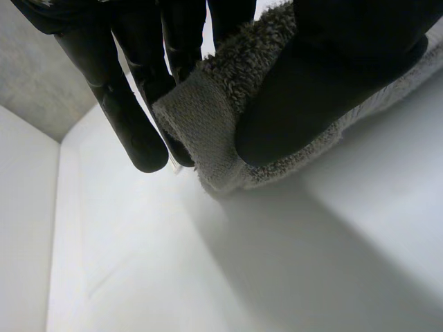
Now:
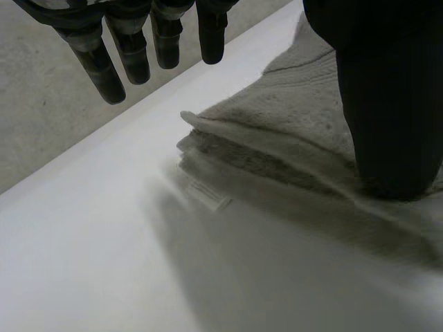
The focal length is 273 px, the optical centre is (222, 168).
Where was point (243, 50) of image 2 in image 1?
out of view
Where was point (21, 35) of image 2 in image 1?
out of view
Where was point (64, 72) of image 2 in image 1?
out of view
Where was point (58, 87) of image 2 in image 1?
out of view
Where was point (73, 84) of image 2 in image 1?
out of view
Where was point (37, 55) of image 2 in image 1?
out of view
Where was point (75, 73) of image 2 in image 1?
out of view
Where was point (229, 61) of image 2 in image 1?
out of view
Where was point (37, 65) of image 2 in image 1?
out of view
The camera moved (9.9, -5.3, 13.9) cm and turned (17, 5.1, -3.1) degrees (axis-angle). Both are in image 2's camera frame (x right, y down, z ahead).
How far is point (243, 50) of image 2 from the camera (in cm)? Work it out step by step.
In image 1: out of view, so can't triangulate
Depth ≈ 60.0 cm
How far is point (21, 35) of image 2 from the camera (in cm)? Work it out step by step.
In image 1: out of view, so can't triangulate
Depth ≈ 50.6 cm
